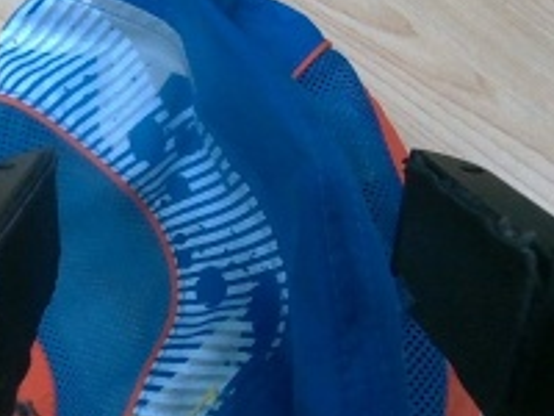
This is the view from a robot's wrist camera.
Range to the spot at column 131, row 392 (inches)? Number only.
6.3
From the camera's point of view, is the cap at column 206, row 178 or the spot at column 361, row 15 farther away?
spot at column 361, row 15
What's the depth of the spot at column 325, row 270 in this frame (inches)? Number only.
4.7
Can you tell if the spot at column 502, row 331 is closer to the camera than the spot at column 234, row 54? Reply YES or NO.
YES
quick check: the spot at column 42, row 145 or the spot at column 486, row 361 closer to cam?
spot at column 486, row 361
